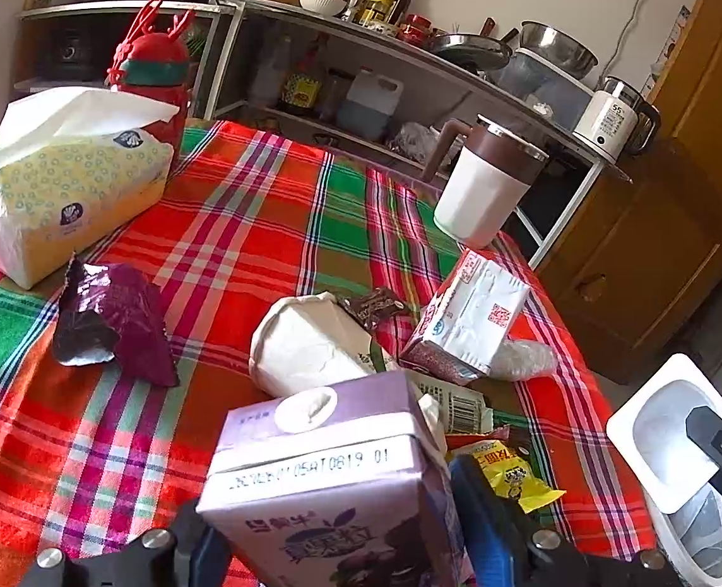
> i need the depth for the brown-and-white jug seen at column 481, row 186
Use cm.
The estimated depth of the brown-and-white jug seen at column 481, row 186 from the camera is 38.2 cm.
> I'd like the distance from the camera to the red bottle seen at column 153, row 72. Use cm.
The image puts the red bottle seen at column 153, row 72 at a depth of 24.0 cm.
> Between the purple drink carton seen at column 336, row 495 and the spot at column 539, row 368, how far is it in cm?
The vector from the spot at column 539, row 368 to the purple drink carton seen at column 336, row 495 has a length of 22.4 cm.
